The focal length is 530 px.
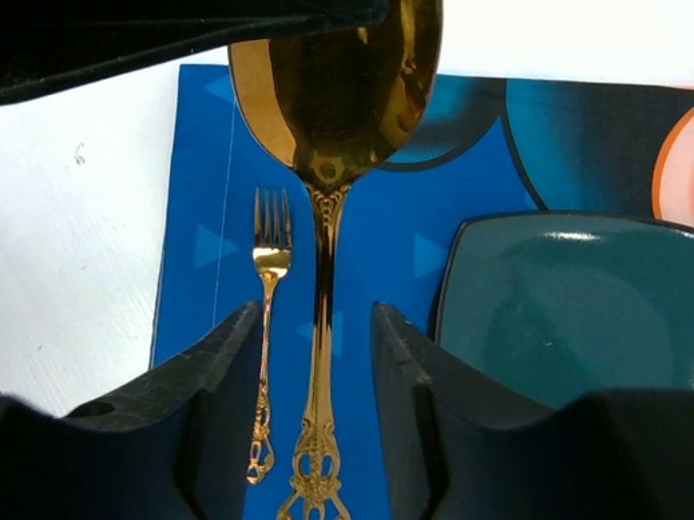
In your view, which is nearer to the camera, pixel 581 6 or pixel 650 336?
pixel 650 336

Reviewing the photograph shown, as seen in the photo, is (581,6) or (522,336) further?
(581,6)

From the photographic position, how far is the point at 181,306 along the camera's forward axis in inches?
14.61

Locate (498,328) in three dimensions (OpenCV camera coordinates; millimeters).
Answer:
(98, 44, 350)

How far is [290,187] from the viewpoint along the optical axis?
0.377 m

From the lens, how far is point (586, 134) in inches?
14.66

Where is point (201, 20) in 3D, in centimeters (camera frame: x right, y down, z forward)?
(-2.4, -4.0, 8.5)

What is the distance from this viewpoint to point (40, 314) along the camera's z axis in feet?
1.237

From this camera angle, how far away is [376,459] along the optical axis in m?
0.357

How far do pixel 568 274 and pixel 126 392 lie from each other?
12.76 inches

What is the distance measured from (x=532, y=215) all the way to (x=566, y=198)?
3.7cm

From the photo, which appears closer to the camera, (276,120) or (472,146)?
(276,120)

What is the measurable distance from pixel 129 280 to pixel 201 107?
0.453 feet

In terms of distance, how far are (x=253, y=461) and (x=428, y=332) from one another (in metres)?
0.148

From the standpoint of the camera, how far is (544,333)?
0.350 meters

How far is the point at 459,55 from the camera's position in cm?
38.4

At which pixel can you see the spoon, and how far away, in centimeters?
(340, 79), 10.9 centimeters

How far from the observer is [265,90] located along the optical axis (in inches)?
4.34
